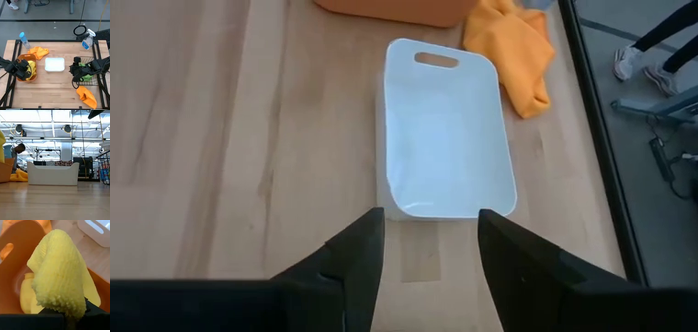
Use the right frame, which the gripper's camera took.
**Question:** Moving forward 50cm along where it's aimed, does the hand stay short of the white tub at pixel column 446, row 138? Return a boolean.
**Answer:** false

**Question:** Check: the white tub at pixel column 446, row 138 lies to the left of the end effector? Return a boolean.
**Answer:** false

